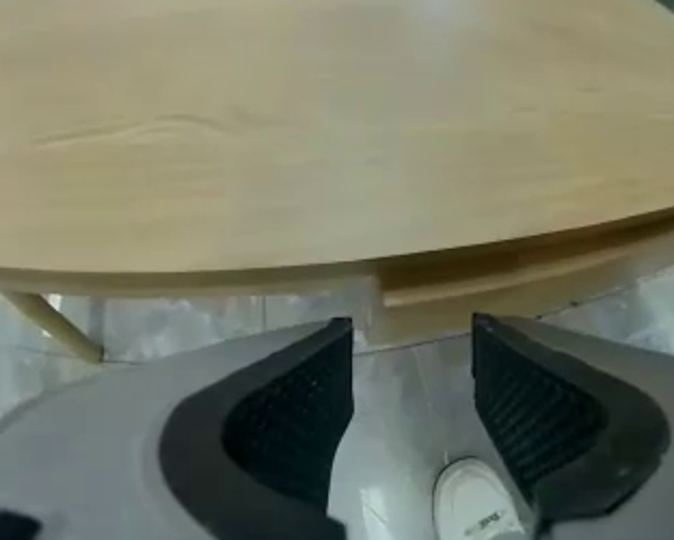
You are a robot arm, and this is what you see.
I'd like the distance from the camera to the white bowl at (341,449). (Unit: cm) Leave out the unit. can't see any white bowl
